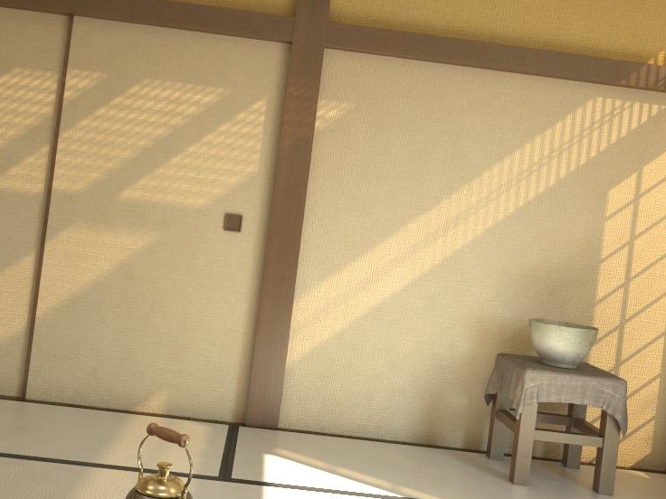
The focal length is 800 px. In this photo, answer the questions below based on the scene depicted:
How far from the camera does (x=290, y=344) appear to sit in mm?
4691

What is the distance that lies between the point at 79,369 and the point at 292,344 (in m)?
1.24

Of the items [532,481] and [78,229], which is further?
[78,229]

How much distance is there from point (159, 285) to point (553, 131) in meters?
2.48

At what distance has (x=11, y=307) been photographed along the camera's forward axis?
4.59m

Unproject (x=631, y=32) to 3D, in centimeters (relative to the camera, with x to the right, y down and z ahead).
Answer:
(177, -129, 479)

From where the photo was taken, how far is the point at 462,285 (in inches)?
187

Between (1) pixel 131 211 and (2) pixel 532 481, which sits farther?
(1) pixel 131 211

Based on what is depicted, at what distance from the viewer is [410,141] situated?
4.71 metres

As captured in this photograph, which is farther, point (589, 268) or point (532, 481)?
point (589, 268)

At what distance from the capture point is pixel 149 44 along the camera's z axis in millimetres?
4578

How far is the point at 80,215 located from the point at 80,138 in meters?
0.44

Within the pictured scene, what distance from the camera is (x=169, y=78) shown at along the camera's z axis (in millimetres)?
4591

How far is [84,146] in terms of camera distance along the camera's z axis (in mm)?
4567

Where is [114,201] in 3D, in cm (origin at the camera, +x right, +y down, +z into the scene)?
(-126, -28, 459)

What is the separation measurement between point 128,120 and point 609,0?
293cm

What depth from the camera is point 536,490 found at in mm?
4097

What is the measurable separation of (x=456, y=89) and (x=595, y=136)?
34.4 inches

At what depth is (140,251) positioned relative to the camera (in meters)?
4.61

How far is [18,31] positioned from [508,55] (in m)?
2.85

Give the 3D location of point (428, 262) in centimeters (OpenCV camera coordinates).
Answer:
(56, 8, 474)
